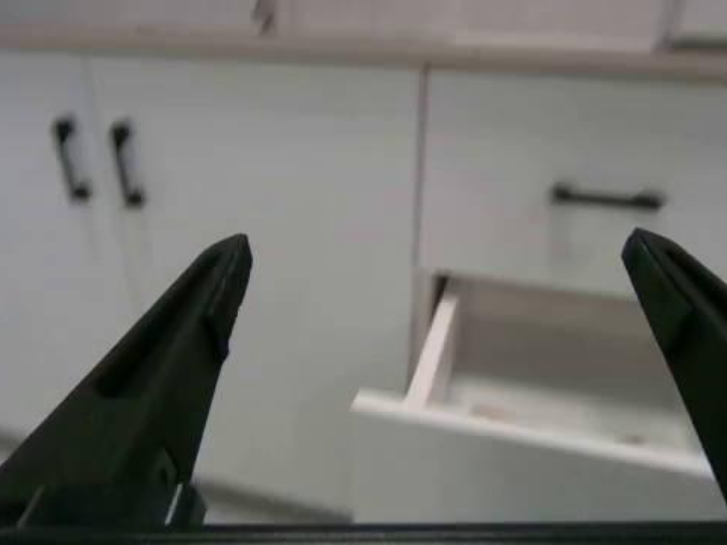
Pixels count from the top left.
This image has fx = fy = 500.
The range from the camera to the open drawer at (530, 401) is 62 cm.
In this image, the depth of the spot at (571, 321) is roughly 74 cm.
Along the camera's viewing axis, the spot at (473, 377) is 66 cm out.
